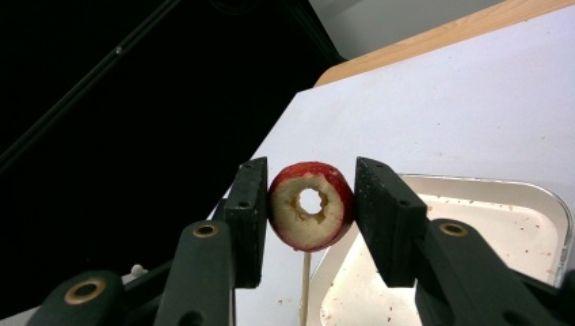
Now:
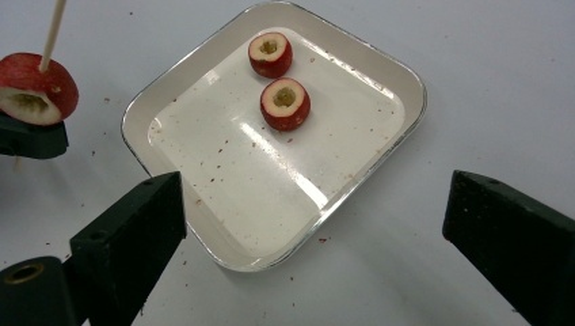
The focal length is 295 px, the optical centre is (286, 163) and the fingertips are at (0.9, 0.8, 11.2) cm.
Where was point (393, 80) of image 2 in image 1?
[516, 197]
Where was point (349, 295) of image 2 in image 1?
out of view
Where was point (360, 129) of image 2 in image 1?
[513, 254]
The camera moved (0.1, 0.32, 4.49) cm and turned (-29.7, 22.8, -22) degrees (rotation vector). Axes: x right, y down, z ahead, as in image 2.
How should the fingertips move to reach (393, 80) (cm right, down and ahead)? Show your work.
Same point in image 1: (516, 197)
Lens distortion: small
With the camera's turn undone = (516, 197) rotated by (29.7, -22.8, 22) degrees = (372, 100)
Parallax in x = 372 - 393 = -21 px
Pixels from centre = 372 - 286 = 86 px
Depth = (focal length · move right - pixels from centre · move ahead) / parallax = (295 · 0.1 - 86 · 4.49) / (-21) = (29.5 - 386.14) / (-21) = -356.64 / (-21) = 17.0 cm
Right of the camera = (x - centre x) · depth / focal length = (393 - 286) · 17.0 / 295 = 6.2 cm
Down from the camera = (y - centre y) · depth / focal length = (80 - 163) · 17.0 / 295 = -4.8 cm
From the fingertips = (right, down, depth) - fingertips = (6.2, -4.8, 17.0) - (0.9, 0.8, 11.2) = (5.3, -5.6, 5.8) cm
Would closing now pinch that exact spot? no
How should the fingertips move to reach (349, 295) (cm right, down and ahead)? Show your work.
Same point in image 1: out of view, so can't triangulate
Depth by eye ≈ 14.2 cm
Right of the camera = (x - centre x) · depth / focal length = (349 - 286) · 14.2 / 295 = 3.0 cm
Down from the camera = (y - centre y) · depth / focal length = (295 - 163) · 14.2 / 295 = 6.4 cm
From the fingertips = (right, down, depth) - fingertips = (3.0, 6.4, 14.2) - (0.9, 0.8, 11.2) = (2.1, 5.6, 3.0) cm
Would closing now pinch that exact spot? no
